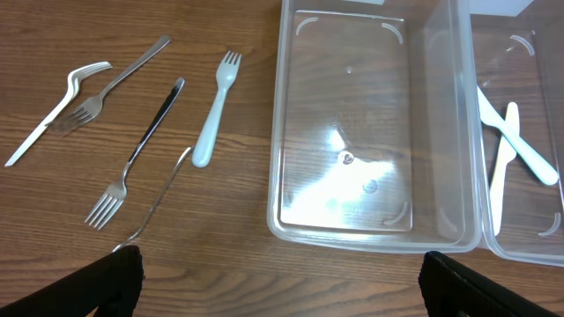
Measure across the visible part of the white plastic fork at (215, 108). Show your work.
Actual span ≈ 15.9 cm
Opposite edges: (197, 167), (233, 52)
Span in pixels = √((233 − 197)² + (167 − 52)²) = 121 px
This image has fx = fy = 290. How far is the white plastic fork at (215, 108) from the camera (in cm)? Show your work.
Depth = focal length × actual span / span in pixels = 290 × 15.9 / 121 = 38.1 cm
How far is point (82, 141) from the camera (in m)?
0.346
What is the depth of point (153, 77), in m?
0.369
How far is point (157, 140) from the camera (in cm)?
35.0
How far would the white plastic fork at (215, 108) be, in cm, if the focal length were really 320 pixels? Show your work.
Depth = focal length × actual span / span in pixels = 320 × 15.9 / 121 = 42.0 cm
